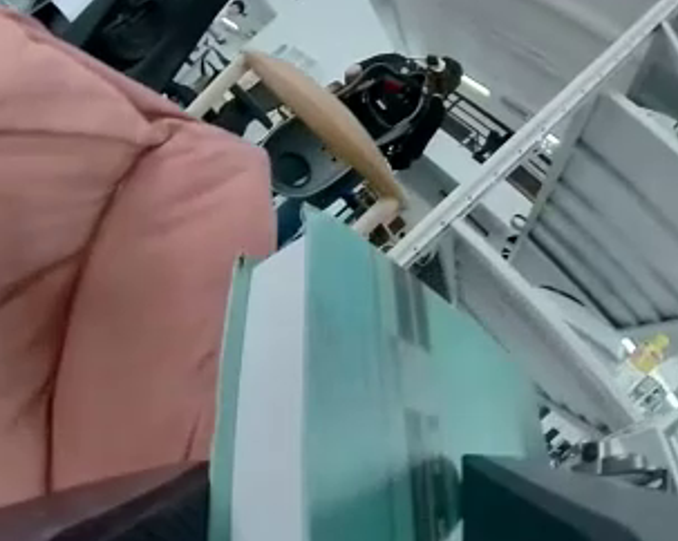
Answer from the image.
Give the range difference of the spot at pixel (86,271) relative to the spot at pixel (48,255). Give it in meters.
=> 0.035 metres, approximately.
Compute the norm of the vector from the spot at pixel (587,148) to the spot at pixel (83,92). Give it in meters.
=> They're about 0.966 metres apart.
From where this photo was taken, how far away is the spot at pixel (189,215) in meters?
=> 0.272 metres from the camera.
Tell me the distance from the camera to the spot at pixel (83,92). Give it in meters.
=> It's 0.185 metres away.
